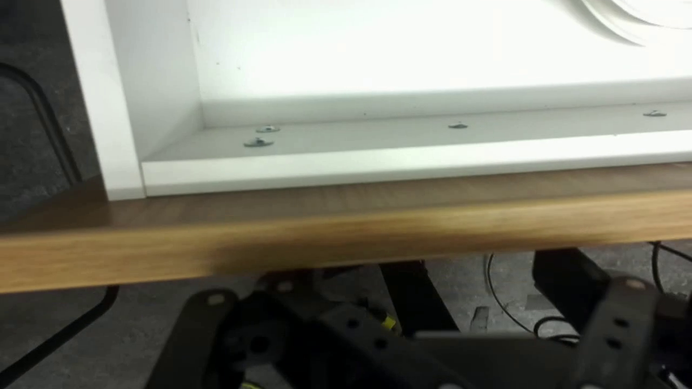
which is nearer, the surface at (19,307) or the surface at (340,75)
the surface at (340,75)
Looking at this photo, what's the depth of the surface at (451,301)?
114.0 centimeters
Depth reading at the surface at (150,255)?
11.9 centimeters
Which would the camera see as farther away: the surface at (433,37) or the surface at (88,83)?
the surface at (433,37)
